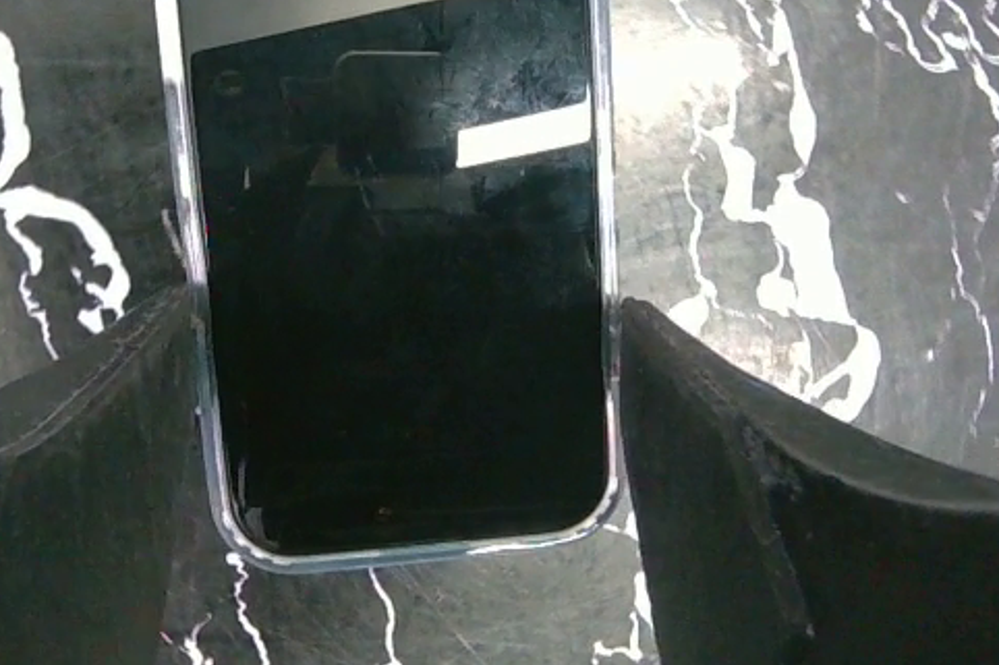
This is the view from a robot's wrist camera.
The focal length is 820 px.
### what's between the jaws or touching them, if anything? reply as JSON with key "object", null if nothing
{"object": "black phone in a clear case"}

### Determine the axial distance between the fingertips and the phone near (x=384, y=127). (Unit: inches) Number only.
0.7

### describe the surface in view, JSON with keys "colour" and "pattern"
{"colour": "dark grey", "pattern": "white marble-like veins"}

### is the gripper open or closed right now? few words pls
partly open, jaws apart

